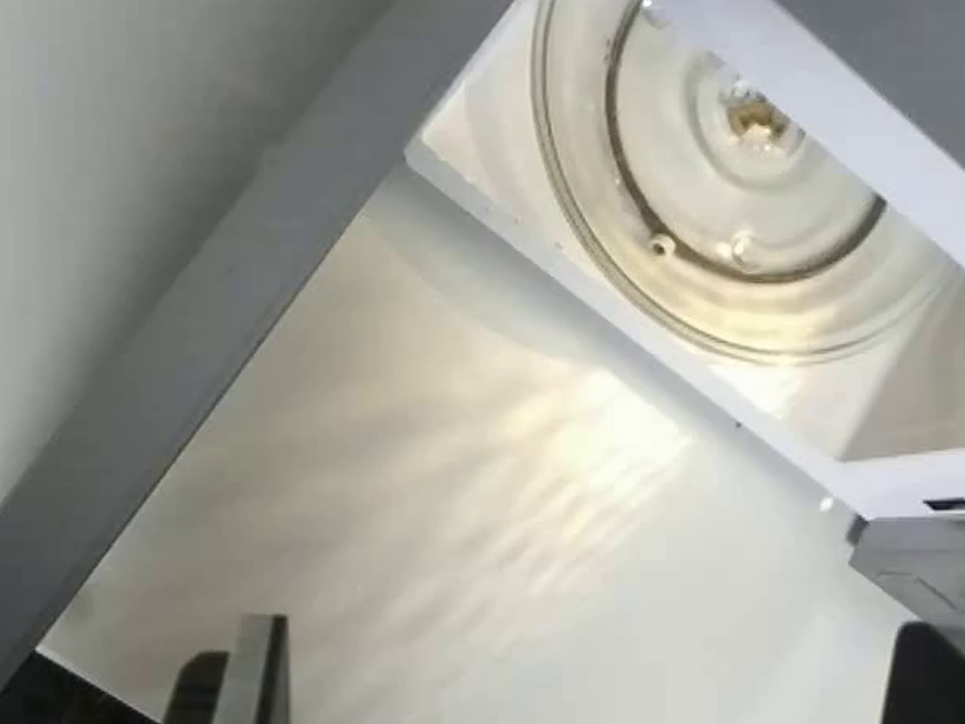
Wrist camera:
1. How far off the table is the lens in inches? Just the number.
21.3
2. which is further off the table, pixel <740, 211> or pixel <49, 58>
pixel <740, 211>
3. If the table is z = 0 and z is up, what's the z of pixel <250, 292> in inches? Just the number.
9.8
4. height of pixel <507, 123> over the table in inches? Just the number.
1.7
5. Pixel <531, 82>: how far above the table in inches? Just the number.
1.7
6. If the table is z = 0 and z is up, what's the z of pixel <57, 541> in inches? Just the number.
9.7
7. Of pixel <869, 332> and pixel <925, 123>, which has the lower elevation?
pixel <869, 332>
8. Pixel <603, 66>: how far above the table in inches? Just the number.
1.7
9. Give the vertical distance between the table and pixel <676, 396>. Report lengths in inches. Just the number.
0.0
